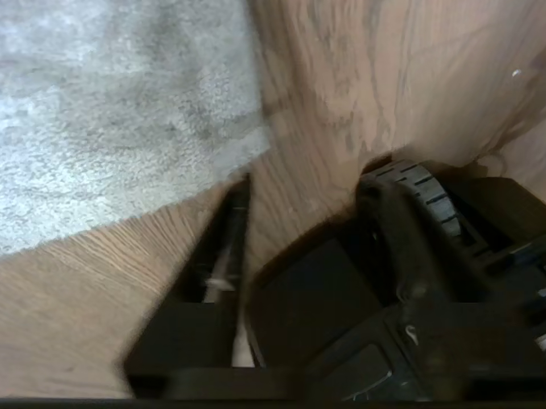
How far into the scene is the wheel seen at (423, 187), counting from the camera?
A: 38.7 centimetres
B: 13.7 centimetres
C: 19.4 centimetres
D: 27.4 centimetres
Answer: A
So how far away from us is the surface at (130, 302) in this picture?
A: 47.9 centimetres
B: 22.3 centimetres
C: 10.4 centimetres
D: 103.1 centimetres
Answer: A
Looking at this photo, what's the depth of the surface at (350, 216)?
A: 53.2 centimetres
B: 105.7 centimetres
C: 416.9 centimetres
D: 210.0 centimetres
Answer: A
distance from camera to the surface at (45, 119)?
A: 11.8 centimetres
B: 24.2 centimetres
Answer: B
